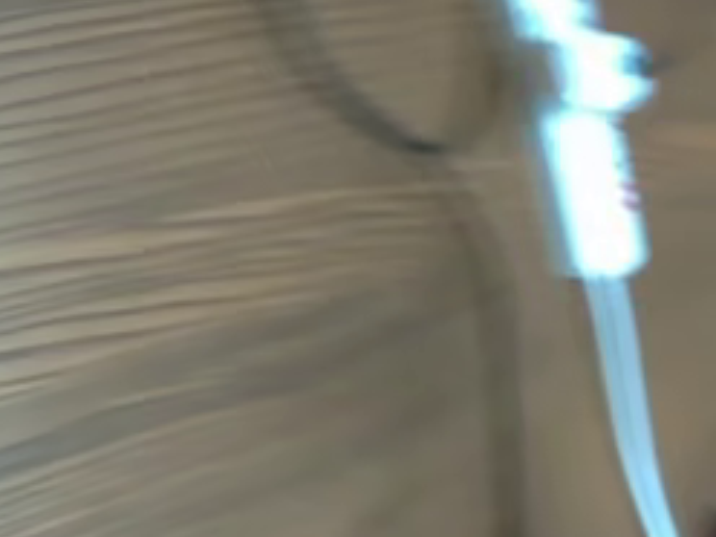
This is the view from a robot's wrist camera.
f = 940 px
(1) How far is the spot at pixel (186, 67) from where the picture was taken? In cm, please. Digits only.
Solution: 43
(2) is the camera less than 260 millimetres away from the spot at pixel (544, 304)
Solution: no
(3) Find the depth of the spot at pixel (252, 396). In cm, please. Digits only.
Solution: 43
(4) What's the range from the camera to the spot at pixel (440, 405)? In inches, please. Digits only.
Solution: 21
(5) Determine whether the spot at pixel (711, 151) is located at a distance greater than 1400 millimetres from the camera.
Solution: no
